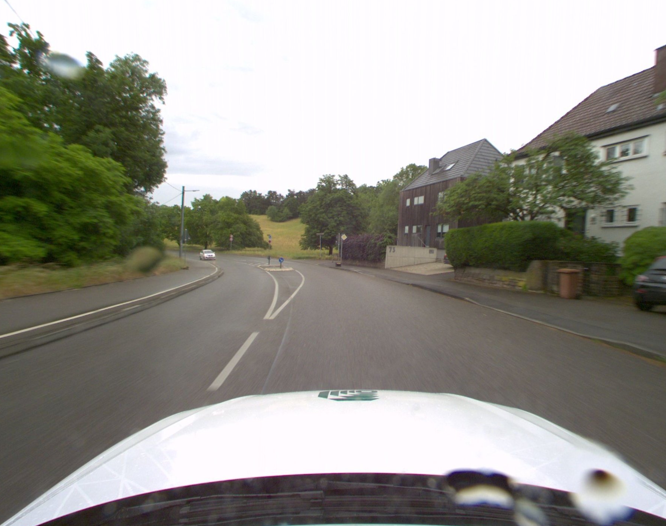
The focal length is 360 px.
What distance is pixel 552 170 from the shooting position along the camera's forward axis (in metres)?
16.7

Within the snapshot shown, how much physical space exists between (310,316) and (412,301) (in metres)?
4.20

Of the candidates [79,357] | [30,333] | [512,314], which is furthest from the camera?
[512,314]

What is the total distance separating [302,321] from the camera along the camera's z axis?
8313 mm

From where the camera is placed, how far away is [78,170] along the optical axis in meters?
14.8

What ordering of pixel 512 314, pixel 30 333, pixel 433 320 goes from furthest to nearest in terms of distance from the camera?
1. pixel 512 314
2. pixel 433 320
3. pixel 30 333

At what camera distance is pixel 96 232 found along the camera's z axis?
670 inches

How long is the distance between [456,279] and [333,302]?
951cm

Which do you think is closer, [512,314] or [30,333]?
[30,333]

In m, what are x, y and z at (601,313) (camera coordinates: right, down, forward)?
(6.14, 1.13, 8.11)

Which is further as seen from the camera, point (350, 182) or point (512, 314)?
point (350, 182)

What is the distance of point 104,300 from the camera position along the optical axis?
10.4 metres

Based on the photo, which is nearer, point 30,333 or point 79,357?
point 79,357

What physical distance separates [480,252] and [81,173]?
52.0 ft

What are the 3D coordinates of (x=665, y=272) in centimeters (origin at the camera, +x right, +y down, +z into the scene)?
(779, 21, 827)

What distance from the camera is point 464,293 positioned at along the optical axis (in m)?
12.5

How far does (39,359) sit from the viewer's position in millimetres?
5375

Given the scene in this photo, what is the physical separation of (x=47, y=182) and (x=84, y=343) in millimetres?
9540

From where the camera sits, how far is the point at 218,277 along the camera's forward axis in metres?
22.7

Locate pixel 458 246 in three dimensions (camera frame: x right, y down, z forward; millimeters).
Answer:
(6060, -801, 17167)

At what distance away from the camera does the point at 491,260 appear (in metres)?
14.8

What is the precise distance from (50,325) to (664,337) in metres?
10.8

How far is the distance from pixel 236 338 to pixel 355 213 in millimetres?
50364
